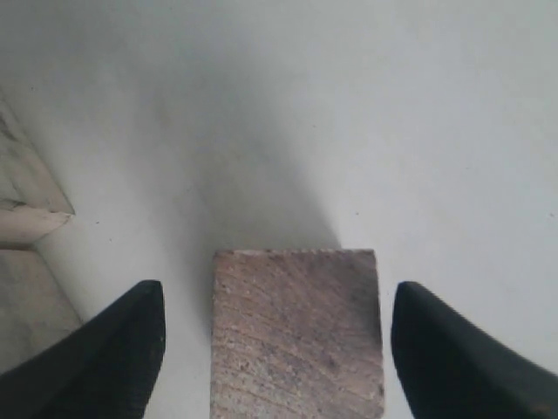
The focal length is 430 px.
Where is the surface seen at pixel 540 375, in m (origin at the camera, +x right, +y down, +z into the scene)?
(0.045, 0.031, 0.074)

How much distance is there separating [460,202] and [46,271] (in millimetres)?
170

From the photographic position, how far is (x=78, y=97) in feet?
0.598

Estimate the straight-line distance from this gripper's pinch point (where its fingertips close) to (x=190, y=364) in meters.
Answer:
0.068

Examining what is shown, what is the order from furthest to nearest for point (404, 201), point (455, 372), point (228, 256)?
point (404, 201) > point (228, 256) > point (455, 372)

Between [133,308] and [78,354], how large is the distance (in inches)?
0.76

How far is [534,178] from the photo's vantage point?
0.185 metres

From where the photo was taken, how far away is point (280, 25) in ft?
0.626

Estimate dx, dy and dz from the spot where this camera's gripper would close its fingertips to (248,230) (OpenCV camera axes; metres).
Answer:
(-0.011, -0.017, 0.057)

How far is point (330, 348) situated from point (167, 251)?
8.6 centimetres

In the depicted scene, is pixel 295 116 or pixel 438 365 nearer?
pixel 438 365

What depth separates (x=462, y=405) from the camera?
0.266ft

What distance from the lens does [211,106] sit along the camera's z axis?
0.604 feet

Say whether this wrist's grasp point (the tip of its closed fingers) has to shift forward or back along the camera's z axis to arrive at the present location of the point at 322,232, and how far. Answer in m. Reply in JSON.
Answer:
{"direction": "forward", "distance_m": 0.058}

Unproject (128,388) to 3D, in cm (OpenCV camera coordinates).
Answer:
(-3.2, 4.2, 9.4)

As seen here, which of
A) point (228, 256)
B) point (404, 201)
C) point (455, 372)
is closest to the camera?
point (455, 372)

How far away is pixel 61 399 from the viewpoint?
6.6cm

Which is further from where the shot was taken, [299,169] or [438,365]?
[299,169]

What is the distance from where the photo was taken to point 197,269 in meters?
0.174

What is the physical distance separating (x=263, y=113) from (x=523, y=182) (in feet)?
0.377

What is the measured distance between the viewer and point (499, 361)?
0.079 meters

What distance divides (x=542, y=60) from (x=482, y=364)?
0.168m

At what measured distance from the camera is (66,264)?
17.3 centimetres

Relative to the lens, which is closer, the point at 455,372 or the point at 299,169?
the point at 455,372

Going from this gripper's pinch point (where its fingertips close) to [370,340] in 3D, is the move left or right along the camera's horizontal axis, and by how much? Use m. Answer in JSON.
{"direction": "right", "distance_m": 0.025}

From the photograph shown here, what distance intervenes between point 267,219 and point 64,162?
8.7cm

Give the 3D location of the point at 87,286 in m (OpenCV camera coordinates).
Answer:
(-0.075, 0.037, 0.172)
